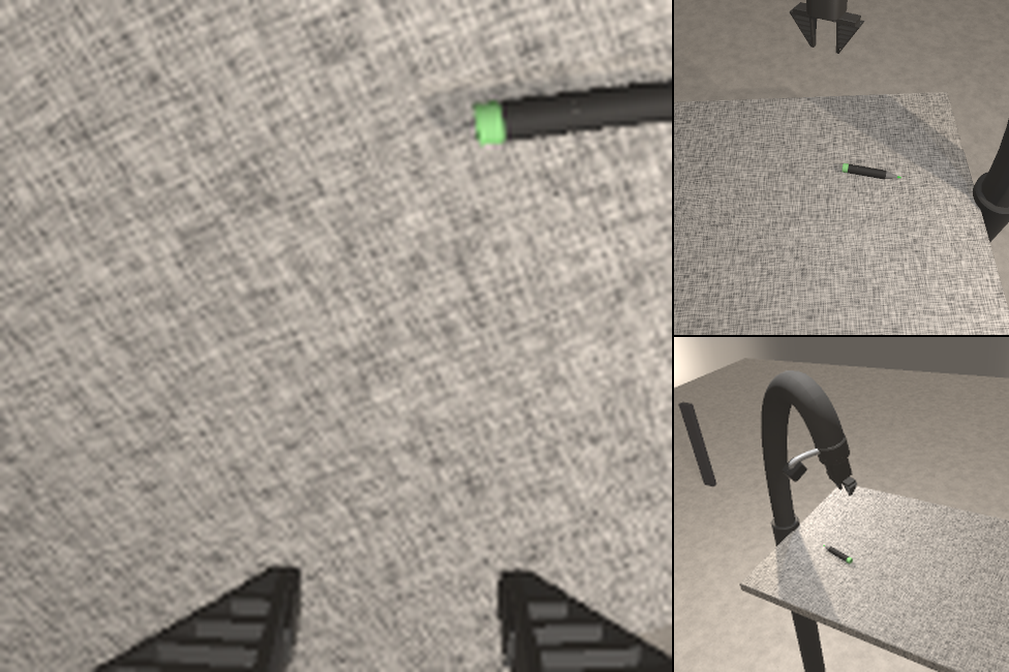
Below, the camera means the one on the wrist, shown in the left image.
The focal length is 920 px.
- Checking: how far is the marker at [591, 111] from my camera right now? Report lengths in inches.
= 14.0
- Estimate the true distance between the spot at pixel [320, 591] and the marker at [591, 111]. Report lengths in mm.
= 335
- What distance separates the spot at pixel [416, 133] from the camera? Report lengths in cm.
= 38.4
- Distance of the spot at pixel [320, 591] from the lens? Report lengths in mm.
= 551
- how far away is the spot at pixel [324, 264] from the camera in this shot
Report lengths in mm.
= 422
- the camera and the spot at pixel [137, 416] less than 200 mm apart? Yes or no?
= No.
